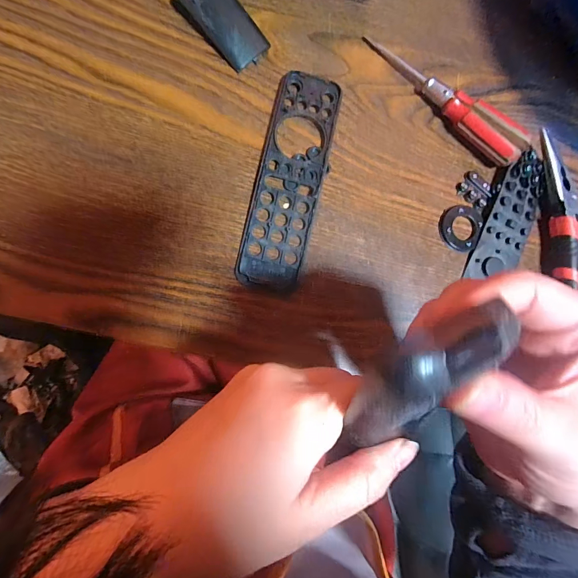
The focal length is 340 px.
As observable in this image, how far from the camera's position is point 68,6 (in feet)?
0.716

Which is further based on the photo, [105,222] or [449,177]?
[449,177]

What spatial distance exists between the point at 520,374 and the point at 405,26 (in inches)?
10.40

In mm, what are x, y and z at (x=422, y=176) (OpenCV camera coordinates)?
(99, -84, 254)

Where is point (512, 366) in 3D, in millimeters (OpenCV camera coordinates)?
(88, 30, 138)

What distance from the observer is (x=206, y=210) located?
0.227m

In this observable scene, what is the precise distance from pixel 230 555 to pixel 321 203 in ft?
0.659

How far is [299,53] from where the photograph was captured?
0.244 metres

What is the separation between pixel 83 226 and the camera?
21.3 centimetres

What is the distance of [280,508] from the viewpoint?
0.394 ft

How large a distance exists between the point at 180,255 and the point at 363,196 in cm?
13.4

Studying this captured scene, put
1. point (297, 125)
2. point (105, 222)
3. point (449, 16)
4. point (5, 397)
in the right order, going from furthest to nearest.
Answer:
point (5, 397) > point (449, 16) > point (297, 125) > point (105, 222)

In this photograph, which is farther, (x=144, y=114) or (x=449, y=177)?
(x=449, y=177)

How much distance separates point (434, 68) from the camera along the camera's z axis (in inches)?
10.23

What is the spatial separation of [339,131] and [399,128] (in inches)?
1.86

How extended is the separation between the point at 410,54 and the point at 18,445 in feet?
2.612

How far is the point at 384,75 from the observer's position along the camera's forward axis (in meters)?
0.254

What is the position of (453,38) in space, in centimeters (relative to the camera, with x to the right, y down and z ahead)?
(12.7, -19.5, 26.5)

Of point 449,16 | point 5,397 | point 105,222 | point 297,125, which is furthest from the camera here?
point 5,397

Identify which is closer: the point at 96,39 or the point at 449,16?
the point at 96,39

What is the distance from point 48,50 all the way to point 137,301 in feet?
0.566

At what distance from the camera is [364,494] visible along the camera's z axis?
126 millimetres

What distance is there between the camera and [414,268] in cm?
24.9
